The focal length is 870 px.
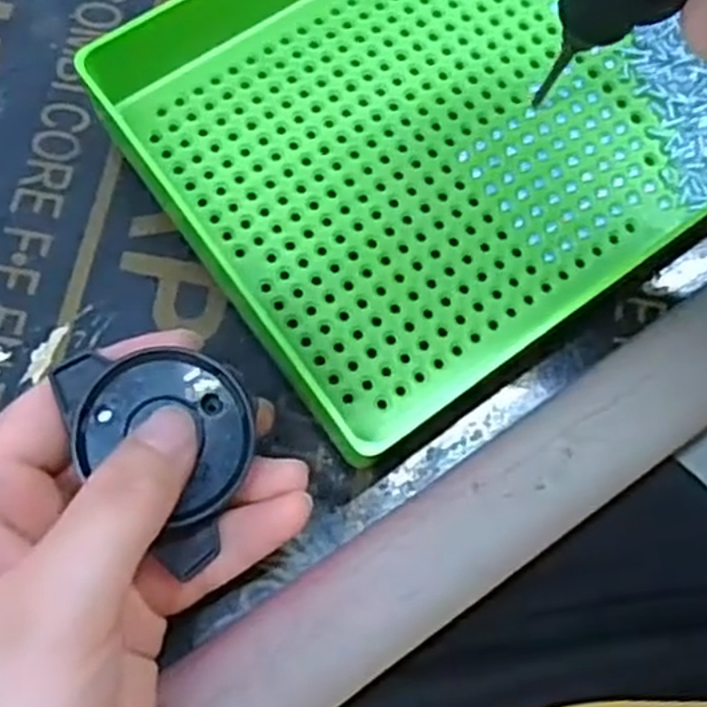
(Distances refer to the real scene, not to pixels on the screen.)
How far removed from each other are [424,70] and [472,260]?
0.230 ft

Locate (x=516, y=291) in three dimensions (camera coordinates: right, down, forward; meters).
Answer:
(0.050, -0.019, 0.268)

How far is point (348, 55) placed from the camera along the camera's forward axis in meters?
0.29

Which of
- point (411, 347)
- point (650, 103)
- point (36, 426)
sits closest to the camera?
point (36, 426)

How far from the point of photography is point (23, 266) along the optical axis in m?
0.27

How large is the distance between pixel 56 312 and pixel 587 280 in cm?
16.5

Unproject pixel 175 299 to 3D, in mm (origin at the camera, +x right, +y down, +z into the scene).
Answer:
(-56, -17, 272)

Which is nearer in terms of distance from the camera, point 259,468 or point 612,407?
point 259,468

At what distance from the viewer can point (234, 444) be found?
0.705 ft

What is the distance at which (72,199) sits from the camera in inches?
11.00

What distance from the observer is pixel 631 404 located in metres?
0.26

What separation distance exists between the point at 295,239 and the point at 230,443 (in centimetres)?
8.0

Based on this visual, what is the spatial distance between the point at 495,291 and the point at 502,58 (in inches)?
3.31

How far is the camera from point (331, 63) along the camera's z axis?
0.29m

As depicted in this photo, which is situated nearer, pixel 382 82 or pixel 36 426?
pixel 36 426

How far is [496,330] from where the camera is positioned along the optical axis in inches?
10.41

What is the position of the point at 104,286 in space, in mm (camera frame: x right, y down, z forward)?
(-79, -21, 273)

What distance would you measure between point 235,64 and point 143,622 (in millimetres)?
177

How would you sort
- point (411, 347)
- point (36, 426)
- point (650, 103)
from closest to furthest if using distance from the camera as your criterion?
point (36, 426)
point (411, 347)
point (650, 103)

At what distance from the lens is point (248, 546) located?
219mm

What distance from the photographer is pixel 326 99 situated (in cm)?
28.3

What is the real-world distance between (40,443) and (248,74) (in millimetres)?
143

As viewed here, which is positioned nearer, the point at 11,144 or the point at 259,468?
the point at 259,468
